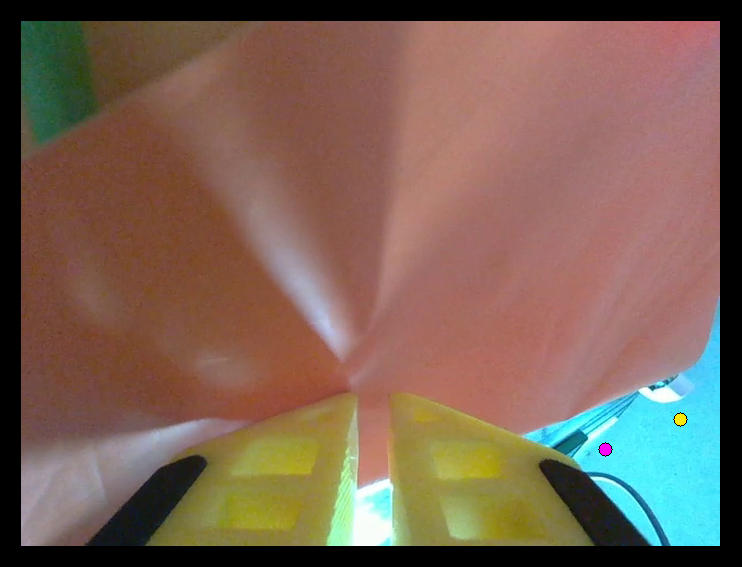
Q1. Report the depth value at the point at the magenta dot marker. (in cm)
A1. I'd estimate 63.2 centimetres.

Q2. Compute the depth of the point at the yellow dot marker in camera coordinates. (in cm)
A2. Approximately 55.8 centimetres.

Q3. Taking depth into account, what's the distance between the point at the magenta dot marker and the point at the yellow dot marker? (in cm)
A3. I get 11.6 centimetres.

